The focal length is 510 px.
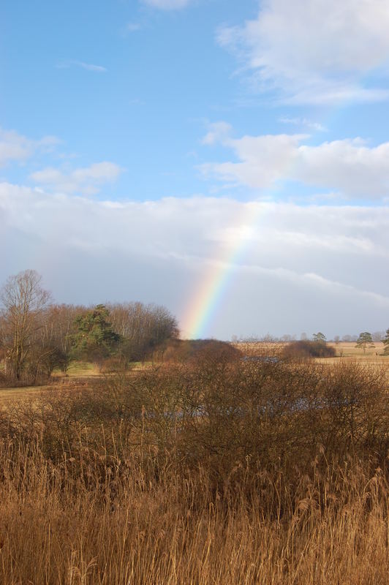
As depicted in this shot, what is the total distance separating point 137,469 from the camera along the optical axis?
8.48 metres

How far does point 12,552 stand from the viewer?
4438 millimetres

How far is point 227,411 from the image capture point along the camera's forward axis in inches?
391

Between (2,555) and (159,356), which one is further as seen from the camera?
(159,356)

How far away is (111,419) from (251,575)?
23.3ft

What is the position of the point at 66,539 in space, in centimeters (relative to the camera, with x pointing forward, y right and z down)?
(489, -123, 238)

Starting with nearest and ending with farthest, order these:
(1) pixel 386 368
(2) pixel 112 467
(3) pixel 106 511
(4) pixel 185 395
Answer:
(3) pixel 106 511 < (2) pixel 112 467 < (4) pixel 185 395 < (1) pixel 386 368

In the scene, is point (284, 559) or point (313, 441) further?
point (313, 441)

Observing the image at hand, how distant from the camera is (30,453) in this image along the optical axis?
10.7 metres

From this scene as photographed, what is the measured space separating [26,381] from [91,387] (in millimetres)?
27802

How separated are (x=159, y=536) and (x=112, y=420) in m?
6.18

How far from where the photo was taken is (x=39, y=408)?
11617mm

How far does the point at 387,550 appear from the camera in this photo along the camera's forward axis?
4805 mm

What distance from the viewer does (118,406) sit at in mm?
11258

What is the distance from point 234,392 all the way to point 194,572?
5.94 meters

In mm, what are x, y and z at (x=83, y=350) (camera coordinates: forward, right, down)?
(49781, -10867, 5703)

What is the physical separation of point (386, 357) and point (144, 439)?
62.4 feet

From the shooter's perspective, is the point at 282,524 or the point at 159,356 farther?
the point at 159,356

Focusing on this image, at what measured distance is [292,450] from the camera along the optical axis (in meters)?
9.28

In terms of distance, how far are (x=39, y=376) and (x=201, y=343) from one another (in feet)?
65.7

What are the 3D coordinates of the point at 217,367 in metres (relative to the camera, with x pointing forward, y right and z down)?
(10.96, 0.50, 1.62)

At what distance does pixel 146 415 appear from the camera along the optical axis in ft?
33.8

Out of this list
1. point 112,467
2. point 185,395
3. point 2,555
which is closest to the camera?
point 2,555
